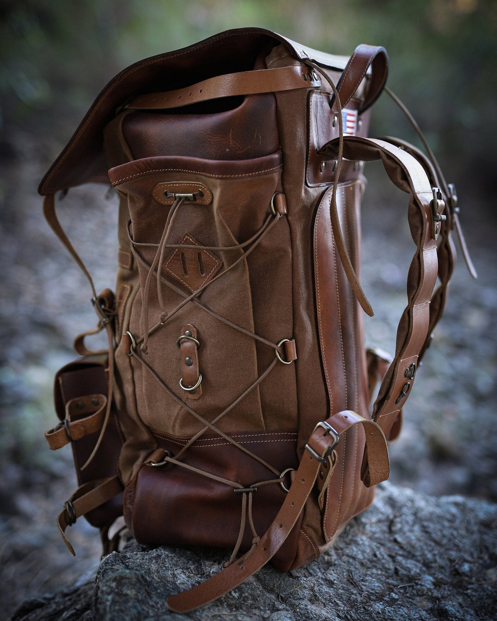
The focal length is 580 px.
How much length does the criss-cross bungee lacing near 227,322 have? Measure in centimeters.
Roughly 32.9 centimeters.
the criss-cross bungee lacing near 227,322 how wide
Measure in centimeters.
roughly 12.6 centimeters
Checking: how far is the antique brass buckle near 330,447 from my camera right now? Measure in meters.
Roughly 0.490 meters from the viewpoint.
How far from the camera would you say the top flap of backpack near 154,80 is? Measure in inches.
About 21.6 inches.
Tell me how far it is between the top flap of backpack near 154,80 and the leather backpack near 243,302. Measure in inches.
roughly 8.9 inches
